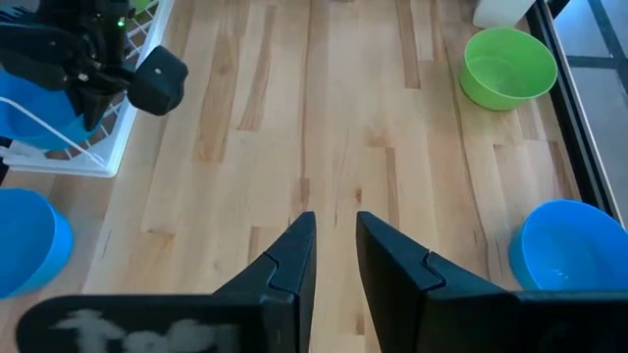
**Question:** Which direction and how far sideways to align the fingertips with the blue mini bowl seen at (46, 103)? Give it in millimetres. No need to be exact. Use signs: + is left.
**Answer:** 332

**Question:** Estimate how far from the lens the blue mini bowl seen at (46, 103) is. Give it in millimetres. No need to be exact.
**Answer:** 384

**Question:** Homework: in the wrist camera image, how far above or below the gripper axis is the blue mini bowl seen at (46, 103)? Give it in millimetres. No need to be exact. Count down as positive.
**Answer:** -2

